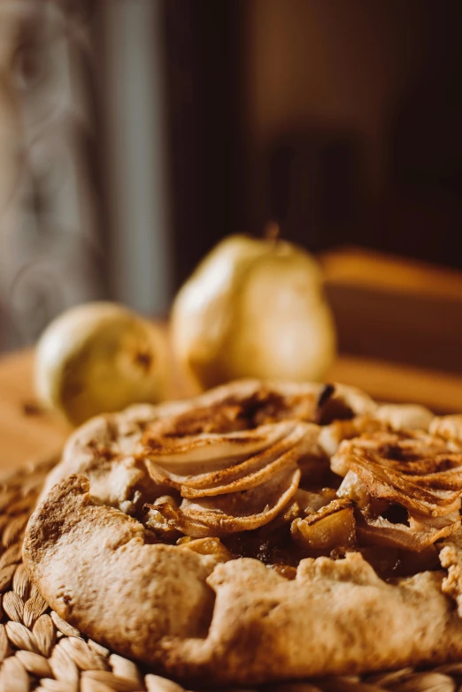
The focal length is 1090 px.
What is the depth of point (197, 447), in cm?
39.4
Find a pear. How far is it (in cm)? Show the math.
Pixel: (253, 315)
Edges: (172, 320), (329, 311)
Apparent size = √((329 − 172)² + (320 − 311)²) = 157 px
Real size ≈ 7.9 cm
Depth = focal length × real size / apparent size = 1090 × 7.9 / 157 = 54.8 cm
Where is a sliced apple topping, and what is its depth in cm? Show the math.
Pixel: (327, 527)
Edges: (294, 539), (353, 517)
Apparent size = √((353 − 294)² + (539 − 517)²) = 63 px
Real size ≈ 2.1 cm
Depth = focal length × real size / apparent size = 1090 × 2.1 / 63 = 36.3 cm
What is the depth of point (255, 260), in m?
0.554
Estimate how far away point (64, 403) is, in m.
0.516
